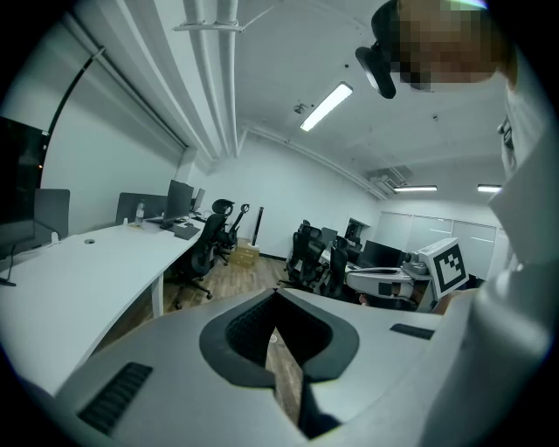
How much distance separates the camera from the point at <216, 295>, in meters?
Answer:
It's 1.43 m away.
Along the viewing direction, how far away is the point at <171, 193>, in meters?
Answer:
0.84 m or so.
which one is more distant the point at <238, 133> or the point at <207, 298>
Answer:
The point at <238, 133> is farther.
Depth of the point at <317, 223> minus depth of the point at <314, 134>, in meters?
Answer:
Roughly 0.76 m farther from the camera.
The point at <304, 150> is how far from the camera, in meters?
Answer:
About 2.84 m from the camera.
